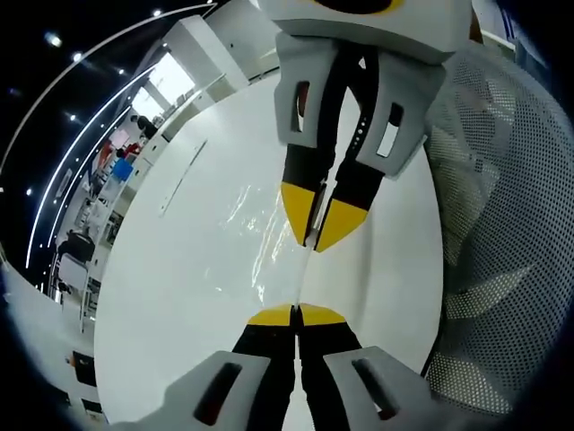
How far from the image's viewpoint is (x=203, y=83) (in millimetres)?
3171

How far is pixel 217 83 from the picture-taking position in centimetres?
282.5

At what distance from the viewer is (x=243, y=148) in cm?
40.8

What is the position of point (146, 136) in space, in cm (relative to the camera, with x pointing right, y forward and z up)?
(-341.6, 321.0, 186.2)

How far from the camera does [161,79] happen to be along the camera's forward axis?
3.184 metres

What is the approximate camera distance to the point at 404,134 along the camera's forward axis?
0.240 ft

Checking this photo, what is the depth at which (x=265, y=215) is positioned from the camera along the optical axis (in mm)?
271

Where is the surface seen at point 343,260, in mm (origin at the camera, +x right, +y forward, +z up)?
(55, 190, -47)

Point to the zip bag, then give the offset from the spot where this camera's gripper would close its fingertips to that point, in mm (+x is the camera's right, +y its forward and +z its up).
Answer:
(269, 229), offset (-27, 130, 32)

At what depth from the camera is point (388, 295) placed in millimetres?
151

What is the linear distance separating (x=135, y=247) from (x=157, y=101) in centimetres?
571.1

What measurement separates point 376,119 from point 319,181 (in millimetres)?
50

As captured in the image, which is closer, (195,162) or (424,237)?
(424,237)

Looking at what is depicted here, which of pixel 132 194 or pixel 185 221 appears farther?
pixel 132 194

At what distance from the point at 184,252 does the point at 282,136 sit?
12.37 inches

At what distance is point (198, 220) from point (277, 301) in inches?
9.41

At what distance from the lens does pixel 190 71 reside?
9.401 ft

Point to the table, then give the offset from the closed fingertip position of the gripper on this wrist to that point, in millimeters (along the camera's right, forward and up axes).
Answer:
(188, 260), offset (-181, 173, -29)

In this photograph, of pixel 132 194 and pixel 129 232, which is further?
pixel 132 194
